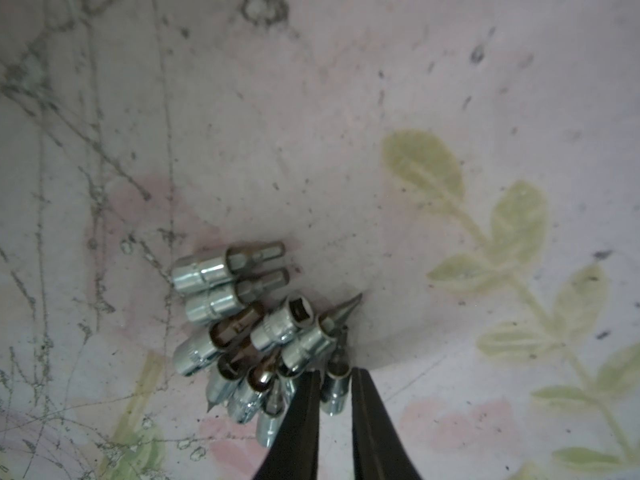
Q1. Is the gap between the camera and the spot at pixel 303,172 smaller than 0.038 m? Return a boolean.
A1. False

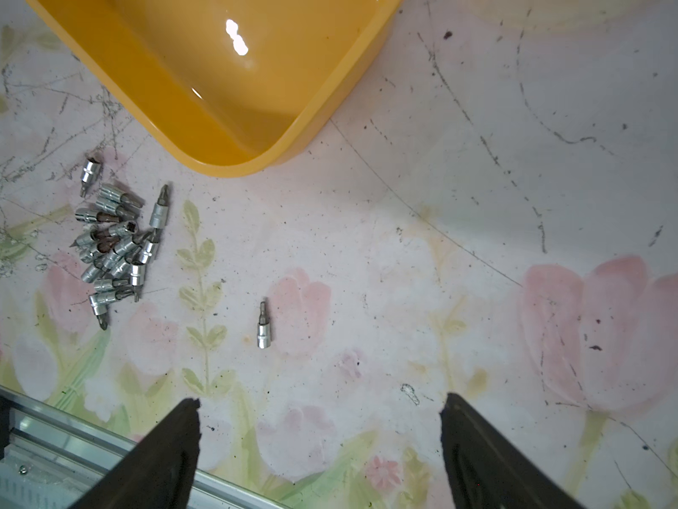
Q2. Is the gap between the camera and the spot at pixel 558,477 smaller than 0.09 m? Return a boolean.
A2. False

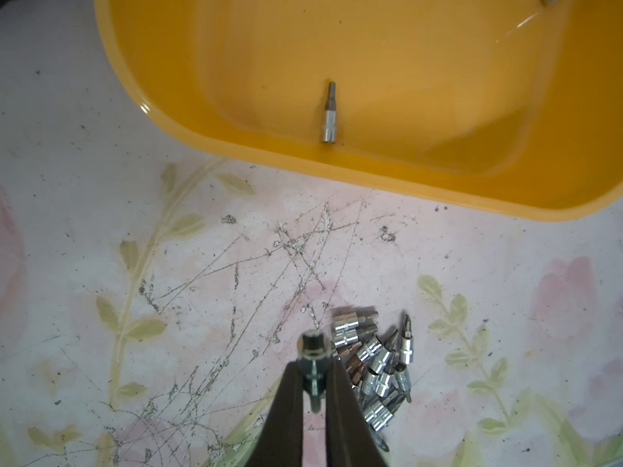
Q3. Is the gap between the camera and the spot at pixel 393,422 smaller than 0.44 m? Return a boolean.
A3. True

